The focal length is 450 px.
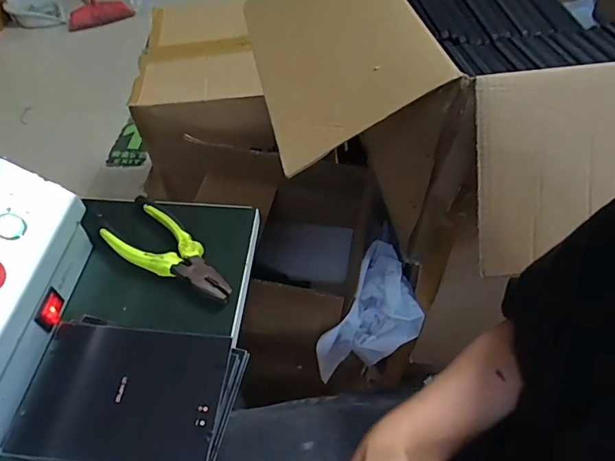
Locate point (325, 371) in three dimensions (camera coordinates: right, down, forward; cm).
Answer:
(2.8, 22.8, 73.3)

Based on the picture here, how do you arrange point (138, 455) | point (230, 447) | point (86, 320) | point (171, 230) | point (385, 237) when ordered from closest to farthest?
point (138, 455)
point (86, 320)
point (171, 230)
point (230, 447)
point (385, 237)

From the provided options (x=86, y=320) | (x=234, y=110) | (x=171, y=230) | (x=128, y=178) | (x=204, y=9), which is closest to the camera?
(x=86, y=320)

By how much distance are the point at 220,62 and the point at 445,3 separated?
0.555m

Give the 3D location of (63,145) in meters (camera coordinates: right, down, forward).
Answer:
(-0.866, -0.303, 1.607)

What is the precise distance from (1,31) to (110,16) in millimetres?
519

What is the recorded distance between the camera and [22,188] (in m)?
0.357

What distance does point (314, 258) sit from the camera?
3.334 feet

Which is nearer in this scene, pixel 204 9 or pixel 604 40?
pixel 604 40

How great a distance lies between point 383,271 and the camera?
68.3 centimetres

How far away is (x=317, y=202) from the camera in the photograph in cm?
97.5

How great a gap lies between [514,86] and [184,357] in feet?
1.194

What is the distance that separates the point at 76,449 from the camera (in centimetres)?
32.3

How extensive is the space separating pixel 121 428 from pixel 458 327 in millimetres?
482

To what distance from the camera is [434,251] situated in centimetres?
59.8

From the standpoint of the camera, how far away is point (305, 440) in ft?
1.619

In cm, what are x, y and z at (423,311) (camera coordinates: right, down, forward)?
(16.8, 11.7, 65.9)

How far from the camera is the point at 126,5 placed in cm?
229.7

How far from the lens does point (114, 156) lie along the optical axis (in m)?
1.689

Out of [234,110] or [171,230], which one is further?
[234,110]

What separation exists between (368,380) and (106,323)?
24.19 inches

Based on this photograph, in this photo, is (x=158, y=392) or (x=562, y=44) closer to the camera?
(x=158, y=392)

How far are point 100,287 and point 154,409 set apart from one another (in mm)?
147
